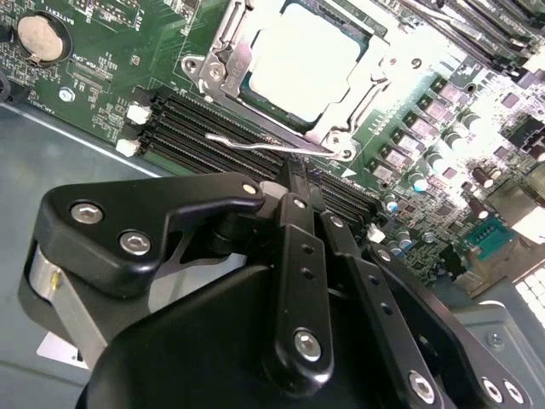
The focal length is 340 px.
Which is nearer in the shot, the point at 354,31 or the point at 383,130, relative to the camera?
the point at 354,31

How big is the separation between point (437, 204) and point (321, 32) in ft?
0.41

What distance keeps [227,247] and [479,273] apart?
0.577ft

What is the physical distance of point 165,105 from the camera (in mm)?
173

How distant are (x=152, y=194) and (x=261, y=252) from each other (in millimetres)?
39

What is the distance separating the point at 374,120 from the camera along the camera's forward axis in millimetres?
178

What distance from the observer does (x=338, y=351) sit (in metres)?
0.07

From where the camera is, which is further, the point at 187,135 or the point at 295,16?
the point at 187,135

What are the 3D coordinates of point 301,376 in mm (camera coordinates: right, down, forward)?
(5, 30, 58)

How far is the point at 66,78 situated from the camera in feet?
0.56

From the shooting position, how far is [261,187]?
129mm

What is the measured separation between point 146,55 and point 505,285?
234 mm

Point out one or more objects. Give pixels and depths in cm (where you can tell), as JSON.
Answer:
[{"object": "thin wire locking lever", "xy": [268, 147]}, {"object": "shiny cpu cover", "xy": [223, 62], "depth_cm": 16.0}, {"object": "coin battery", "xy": [37, 36], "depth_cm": 15.6}]

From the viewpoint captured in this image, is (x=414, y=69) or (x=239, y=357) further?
(x=414, y=69)

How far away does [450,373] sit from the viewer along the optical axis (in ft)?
0.28

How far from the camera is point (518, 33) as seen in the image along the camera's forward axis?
0.15 m

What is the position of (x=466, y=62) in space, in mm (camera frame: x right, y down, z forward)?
(93, -67, 160)

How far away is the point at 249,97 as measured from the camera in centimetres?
17.0
